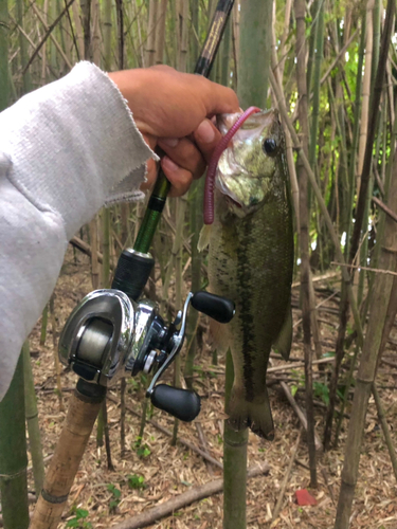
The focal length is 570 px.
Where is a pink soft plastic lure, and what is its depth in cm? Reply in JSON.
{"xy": [215, 164], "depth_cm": 52.0}
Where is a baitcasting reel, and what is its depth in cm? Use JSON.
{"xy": [133, 336], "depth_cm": 43.7}
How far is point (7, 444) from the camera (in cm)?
56.7
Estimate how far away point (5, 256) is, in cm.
38.6
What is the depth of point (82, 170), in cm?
43.6
